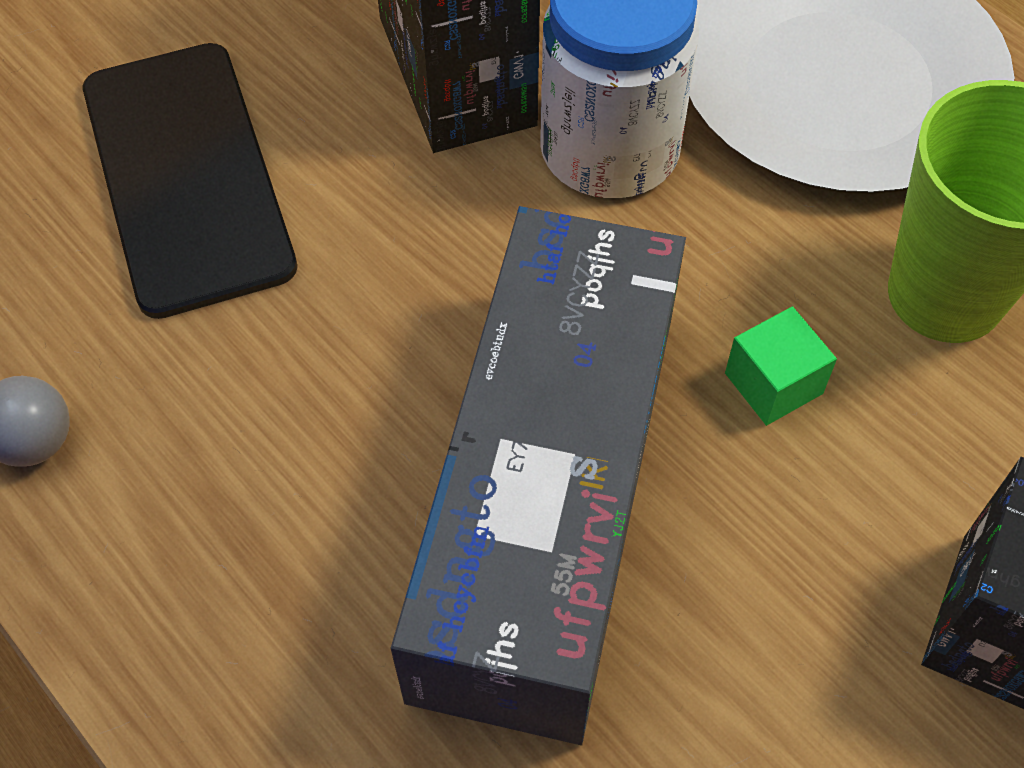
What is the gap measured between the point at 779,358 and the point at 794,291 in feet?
0.22

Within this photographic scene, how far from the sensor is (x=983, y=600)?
48.9 cm

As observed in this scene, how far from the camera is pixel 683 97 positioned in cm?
63.1

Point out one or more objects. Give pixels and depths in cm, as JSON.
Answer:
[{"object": "ball", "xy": [30, 421], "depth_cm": 57.5}, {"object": "block", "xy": [779, 365], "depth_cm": 59.1}]

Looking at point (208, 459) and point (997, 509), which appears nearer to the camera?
point (997, 509)

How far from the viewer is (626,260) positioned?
22.57 inches

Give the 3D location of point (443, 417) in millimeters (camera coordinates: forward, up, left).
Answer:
(616, -15, 31)

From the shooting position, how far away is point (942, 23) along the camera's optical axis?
0.72 meters

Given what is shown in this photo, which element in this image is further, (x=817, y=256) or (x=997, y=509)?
(x=817, y=256)

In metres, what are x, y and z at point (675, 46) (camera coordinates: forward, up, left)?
(0.595, 0.148, -0.072)

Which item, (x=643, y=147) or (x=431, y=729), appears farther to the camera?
(x=643, y=147)

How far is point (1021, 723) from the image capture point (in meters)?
0.55

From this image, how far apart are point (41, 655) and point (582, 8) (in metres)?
0.36

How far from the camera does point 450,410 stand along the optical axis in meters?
0.62

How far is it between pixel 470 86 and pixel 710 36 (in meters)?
0.14

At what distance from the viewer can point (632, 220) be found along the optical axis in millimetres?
671

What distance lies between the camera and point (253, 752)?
21.26 inches

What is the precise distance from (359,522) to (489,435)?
91 mm
